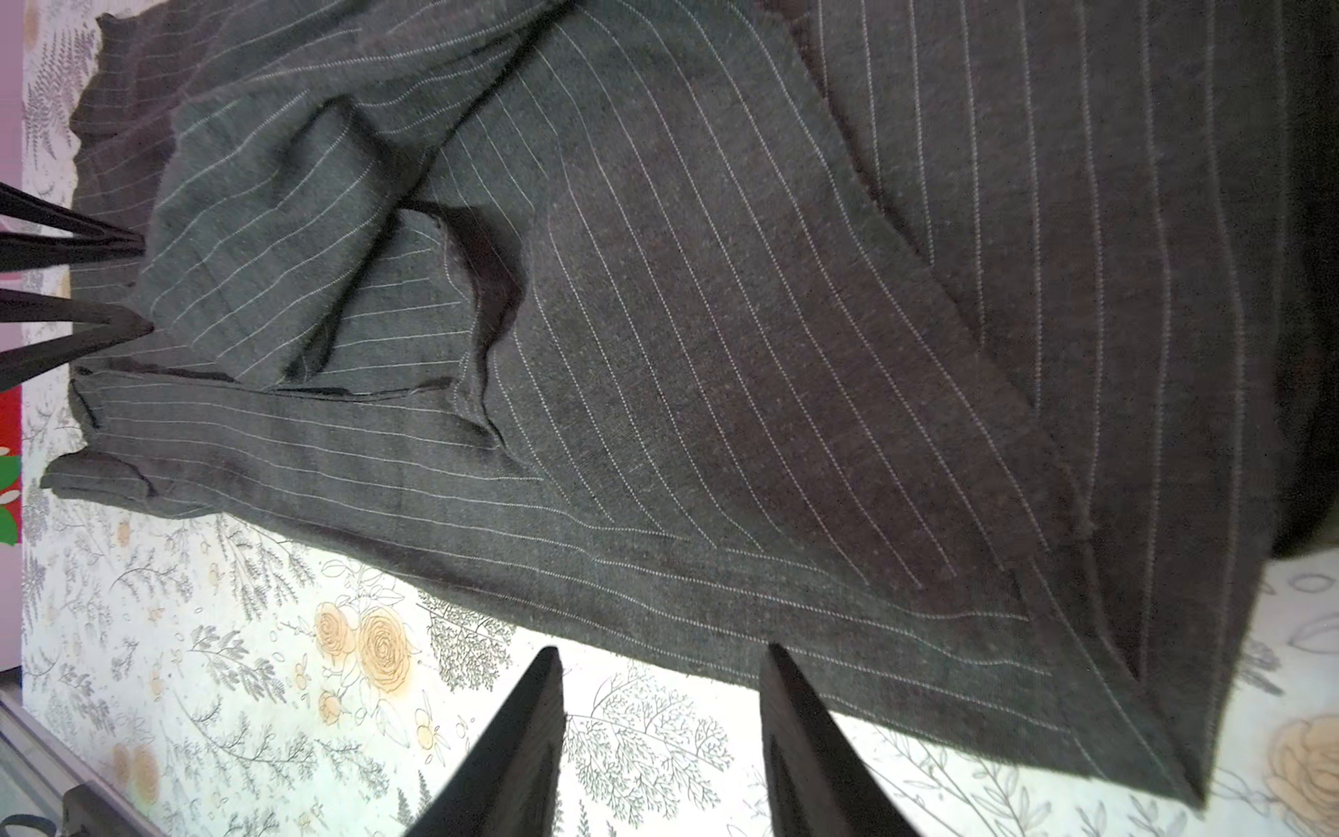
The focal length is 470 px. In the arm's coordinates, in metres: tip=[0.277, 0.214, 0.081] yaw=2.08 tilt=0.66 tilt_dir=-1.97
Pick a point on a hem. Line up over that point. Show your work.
Hem: pixel (653, 615)
Where the gripper would land: (744, 576)
Error right in the picture ≈ -0.034 m
Error up in the picture ≈ -0.018 m
Picture right, in the arm's axes = (cos(yaw), sin(yaw)) = (cos(2.08), sin(2.08)) = (-0.487, 0.873)
Picture up, in the arm's axes = (-sin(yaw), cos(yaw)) = (-0.873, -0.487)
Move = error right · picture right + error up · picture up = -0.034 · (-0.487, 0.873) + (-0.018) · (-0.873, -0.487) = (0.032, -0.021) m
Goal = tip + move = (0.277, 0.214) + (0.032, -0.021) = (0.309, 0.193) m
Length of the move = √(0.032² + (-0.021)²) = 0.038 m
Lined up to begin with (within 0.02 m)? 0.038 ≥ 0.02, so no
